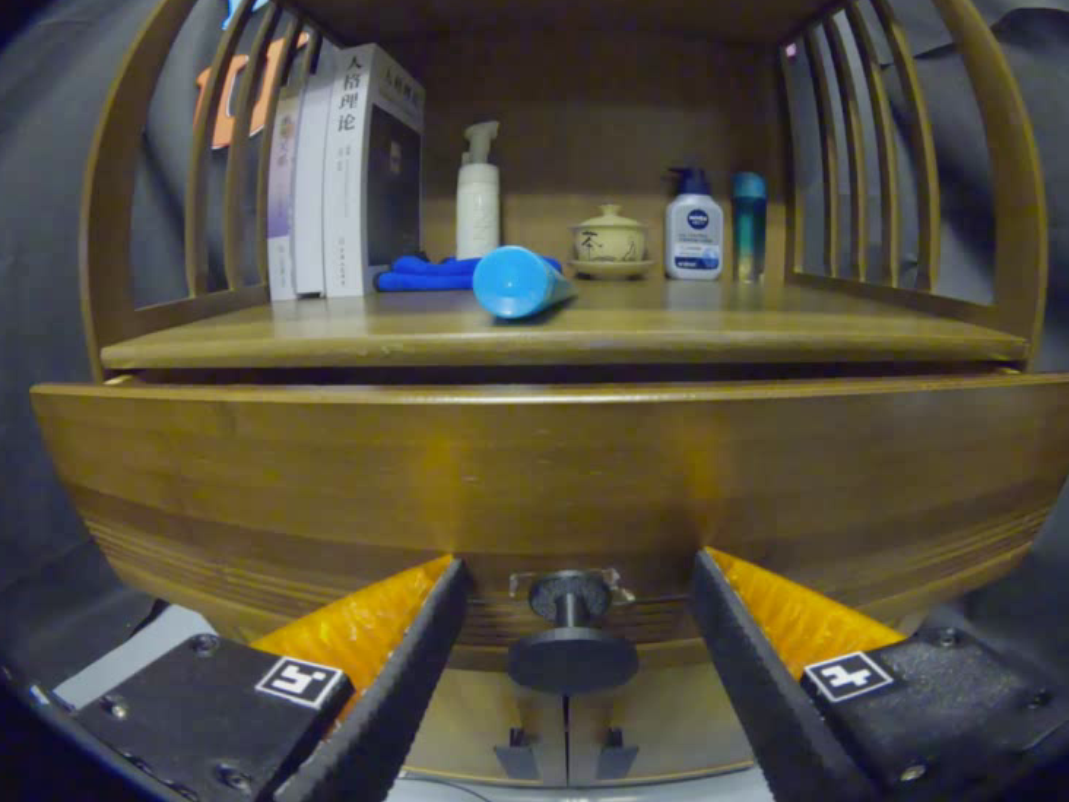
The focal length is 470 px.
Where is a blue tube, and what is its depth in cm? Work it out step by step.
Location: (517, 284)
Endpoints: (478, 298), (551, 264)
Apparent span = √((551 - 478)² + (298 - 264)²) = 81 px
True span ≈ 3.1 cm
Depth = focal length · true span / apparent span = 470 · 3.1 / 81 = 18.0 cm
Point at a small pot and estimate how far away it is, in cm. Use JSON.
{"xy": [608, 235], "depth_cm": 42.7}
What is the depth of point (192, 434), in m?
0.119
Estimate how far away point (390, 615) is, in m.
0.098
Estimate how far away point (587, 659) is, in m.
0.101
